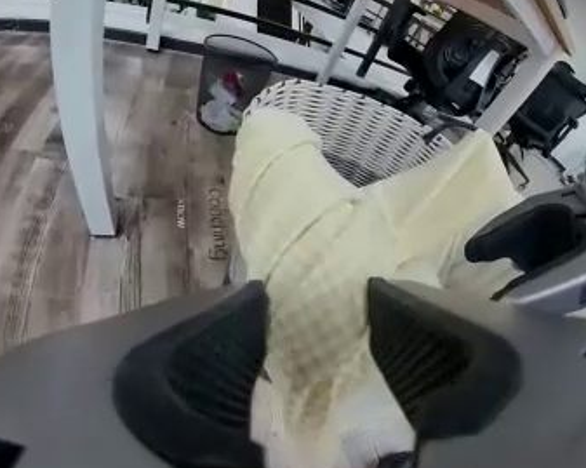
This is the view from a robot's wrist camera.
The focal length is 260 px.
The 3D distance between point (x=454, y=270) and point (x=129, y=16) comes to 157 centimetres.
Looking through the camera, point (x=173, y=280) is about 53 centimetres away.
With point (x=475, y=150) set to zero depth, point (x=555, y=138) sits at 103 centimetres.
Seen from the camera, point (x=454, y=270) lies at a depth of 33 centimetres.
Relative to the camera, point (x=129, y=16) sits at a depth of 87 centimetres.
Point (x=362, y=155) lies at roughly 48 centimetres from the camera.
